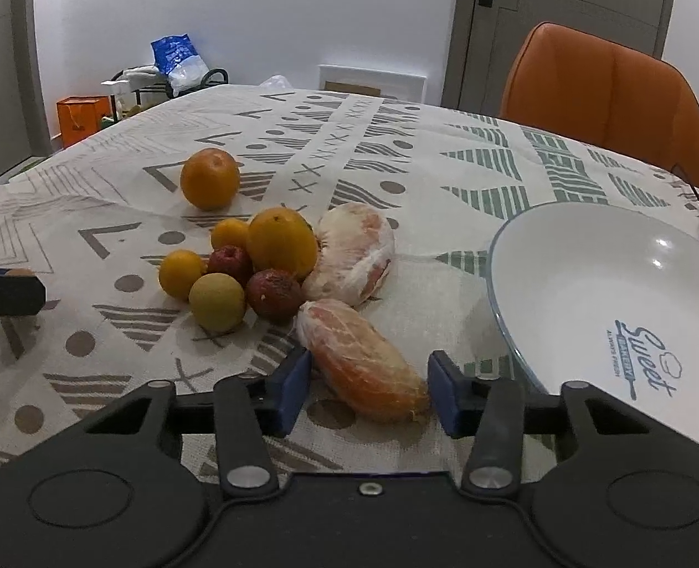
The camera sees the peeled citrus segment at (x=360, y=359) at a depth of 155 mm.
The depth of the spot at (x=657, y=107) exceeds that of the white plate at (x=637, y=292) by 374 mm.
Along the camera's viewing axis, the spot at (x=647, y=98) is 589 mm out.
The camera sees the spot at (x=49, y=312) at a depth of 179 mm.
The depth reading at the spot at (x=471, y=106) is 1535 mm.
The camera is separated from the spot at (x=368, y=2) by 1383 mm.
